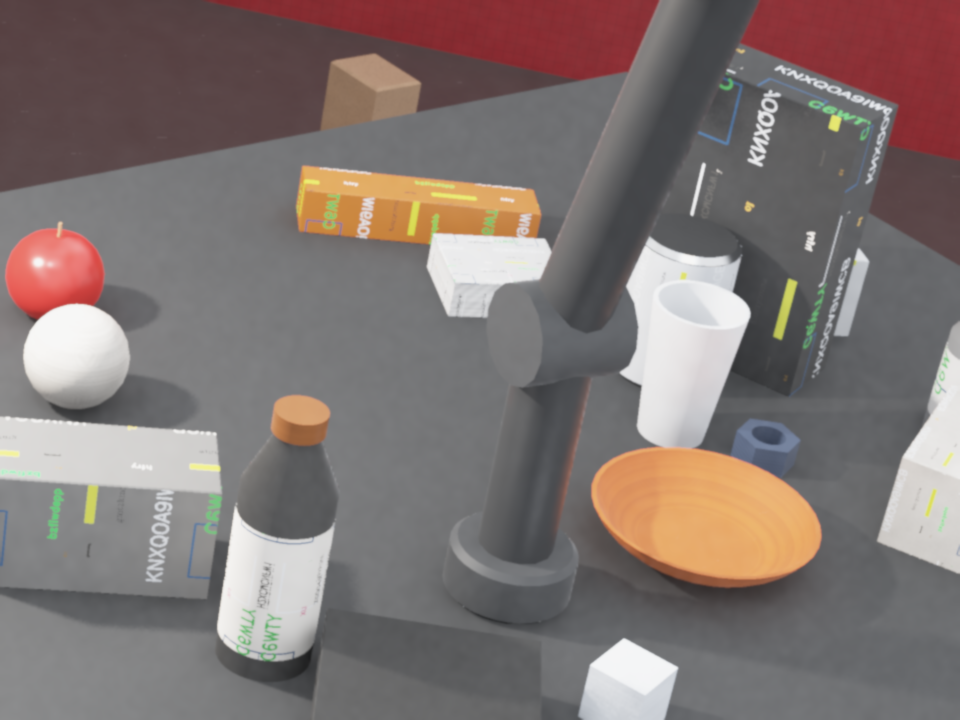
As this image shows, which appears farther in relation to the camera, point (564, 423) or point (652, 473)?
point (652, 473)

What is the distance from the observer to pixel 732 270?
5.586ft

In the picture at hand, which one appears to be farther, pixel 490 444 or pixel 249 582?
pixel 490 444

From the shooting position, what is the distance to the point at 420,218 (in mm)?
1864

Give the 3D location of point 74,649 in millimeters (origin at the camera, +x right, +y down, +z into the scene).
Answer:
(-226, 161, 1369)

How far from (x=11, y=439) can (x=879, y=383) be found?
27.26 inches

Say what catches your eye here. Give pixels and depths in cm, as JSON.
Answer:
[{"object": "ball", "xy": [76, 356], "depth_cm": 154.4}, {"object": "bottle", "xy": [279, 548], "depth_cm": 132.9}]

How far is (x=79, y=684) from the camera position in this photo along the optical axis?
1.343 meters

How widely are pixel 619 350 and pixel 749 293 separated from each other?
0.380 m

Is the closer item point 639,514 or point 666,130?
point 666,130

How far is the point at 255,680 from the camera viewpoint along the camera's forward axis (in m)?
1.372

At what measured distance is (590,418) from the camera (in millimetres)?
1690

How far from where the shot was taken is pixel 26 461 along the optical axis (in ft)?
4.551

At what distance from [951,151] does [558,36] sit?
2.504 feet

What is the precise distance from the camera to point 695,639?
1482 mm

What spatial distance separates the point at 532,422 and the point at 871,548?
0.312 metres

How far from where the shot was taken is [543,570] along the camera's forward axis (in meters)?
1.455

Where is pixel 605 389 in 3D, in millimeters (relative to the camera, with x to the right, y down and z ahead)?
(88, 21, 1729)
